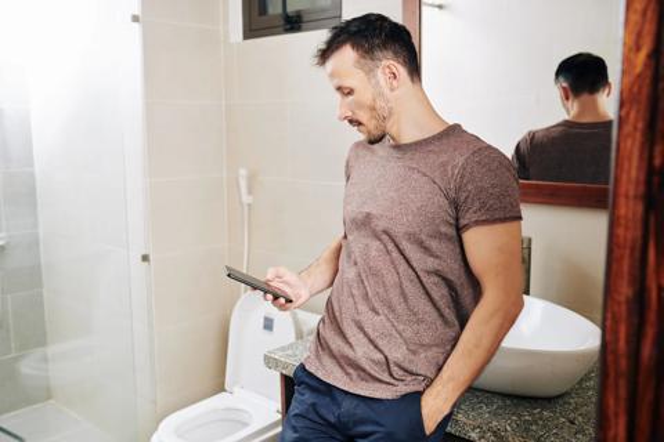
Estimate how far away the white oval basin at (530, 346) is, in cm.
130.8
